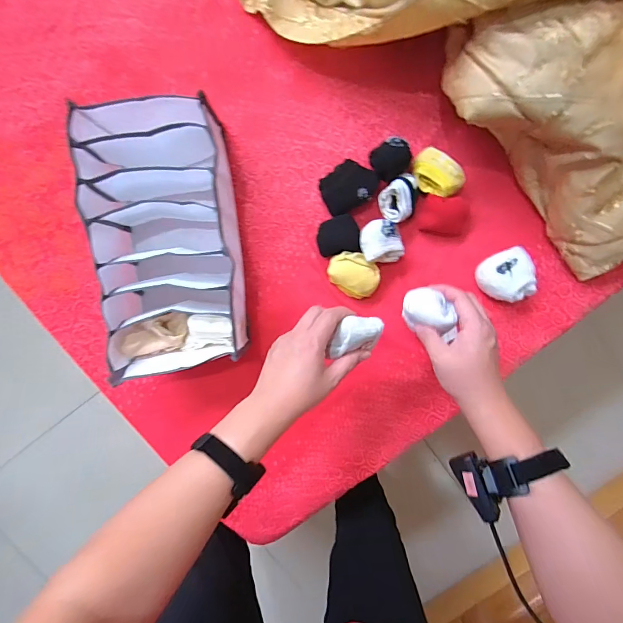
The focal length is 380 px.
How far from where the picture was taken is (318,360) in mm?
423

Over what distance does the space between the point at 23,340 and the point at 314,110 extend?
1.247 m

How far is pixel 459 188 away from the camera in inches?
23.17

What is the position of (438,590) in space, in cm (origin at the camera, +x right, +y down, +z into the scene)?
(37.2, 81.7, 110.9)

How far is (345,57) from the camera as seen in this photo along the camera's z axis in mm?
578

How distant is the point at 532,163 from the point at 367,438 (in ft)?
1.644

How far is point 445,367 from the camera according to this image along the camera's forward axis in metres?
0.428

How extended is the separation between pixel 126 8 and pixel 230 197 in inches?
13.39

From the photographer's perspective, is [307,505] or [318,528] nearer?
[307,505]

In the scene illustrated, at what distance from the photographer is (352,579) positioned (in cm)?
62.5

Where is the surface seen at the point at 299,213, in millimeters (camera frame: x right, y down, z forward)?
(-19, -157, 610)

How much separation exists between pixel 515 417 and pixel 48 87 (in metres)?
0.784

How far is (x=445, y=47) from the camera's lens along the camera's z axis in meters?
0.567

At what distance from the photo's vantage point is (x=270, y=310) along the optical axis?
0.626m

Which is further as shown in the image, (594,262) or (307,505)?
(307,505)

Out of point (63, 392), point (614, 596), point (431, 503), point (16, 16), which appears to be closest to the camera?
point (614, 596)

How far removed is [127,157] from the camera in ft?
1.765

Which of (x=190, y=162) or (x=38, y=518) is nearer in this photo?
(x=190, y=162)

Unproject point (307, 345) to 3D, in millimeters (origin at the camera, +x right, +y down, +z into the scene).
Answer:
(-5, 38, 421)

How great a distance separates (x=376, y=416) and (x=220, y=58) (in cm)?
62.9

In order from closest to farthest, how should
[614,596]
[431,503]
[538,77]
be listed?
[614,596] → [538,77] → [431,503]

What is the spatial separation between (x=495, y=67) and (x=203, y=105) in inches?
14.40

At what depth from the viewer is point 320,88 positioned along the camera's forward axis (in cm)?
59.1
